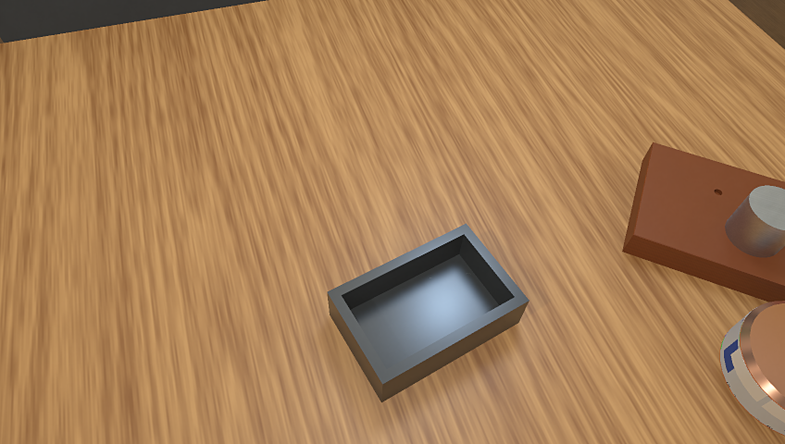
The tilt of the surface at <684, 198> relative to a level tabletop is 0 degrees.
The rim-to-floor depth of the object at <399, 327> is 26 millimeters.
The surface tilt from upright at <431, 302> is 90 degrees.
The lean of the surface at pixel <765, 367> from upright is 89 degrees.
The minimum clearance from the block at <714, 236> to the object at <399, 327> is 108 millimeters.
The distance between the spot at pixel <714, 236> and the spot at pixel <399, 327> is 245 millimeters.
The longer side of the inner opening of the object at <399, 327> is 99 millimeters.
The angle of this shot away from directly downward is 36 degrees.
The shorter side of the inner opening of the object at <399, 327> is 58 millimeters.
